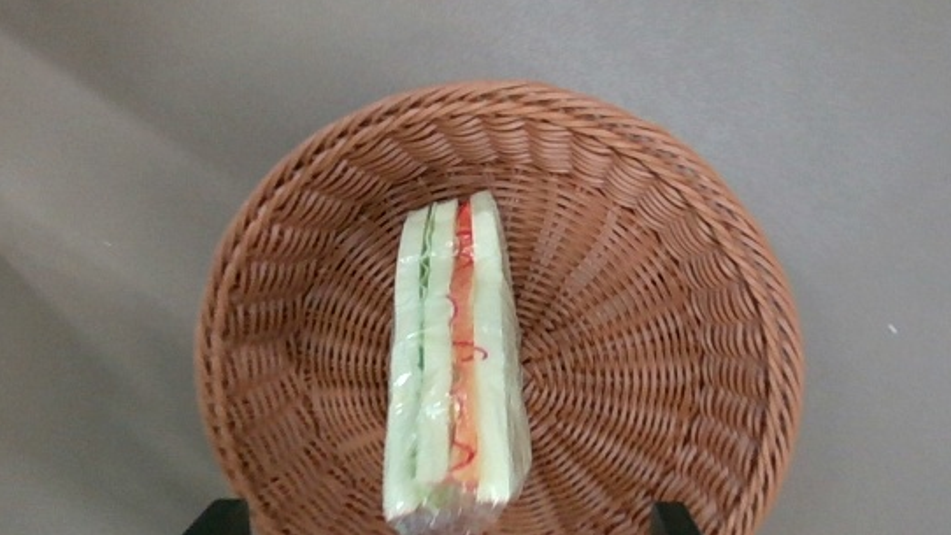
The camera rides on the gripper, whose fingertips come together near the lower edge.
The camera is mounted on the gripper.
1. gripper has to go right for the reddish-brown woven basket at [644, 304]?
yes
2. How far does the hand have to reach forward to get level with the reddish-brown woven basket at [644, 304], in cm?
19.5 centimeters
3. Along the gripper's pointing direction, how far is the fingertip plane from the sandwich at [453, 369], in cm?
11.7 centimeters
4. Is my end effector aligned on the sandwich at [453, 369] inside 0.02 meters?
yes
